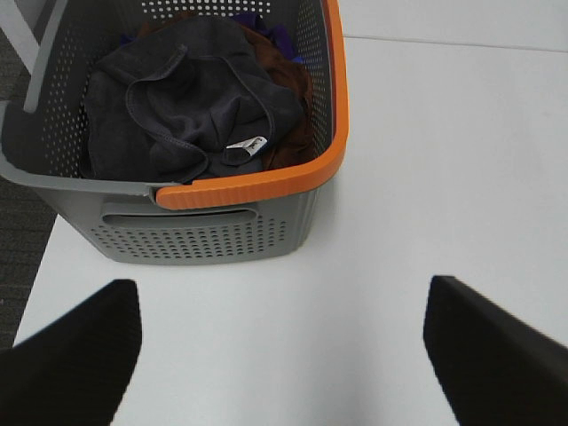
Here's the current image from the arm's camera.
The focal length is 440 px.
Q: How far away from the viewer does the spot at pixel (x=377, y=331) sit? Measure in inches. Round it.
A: I'd estimate 17 inches.
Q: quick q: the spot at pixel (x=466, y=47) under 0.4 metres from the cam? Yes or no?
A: no
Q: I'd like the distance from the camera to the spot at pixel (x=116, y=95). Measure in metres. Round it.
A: About 0.48 metres from the camera.
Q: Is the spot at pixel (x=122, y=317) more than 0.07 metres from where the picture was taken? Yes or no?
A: yes
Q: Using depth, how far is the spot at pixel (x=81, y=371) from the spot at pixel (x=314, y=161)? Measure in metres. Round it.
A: roughly 0.24 metres
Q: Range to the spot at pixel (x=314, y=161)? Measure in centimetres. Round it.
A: About 31 centimetres from the camera.
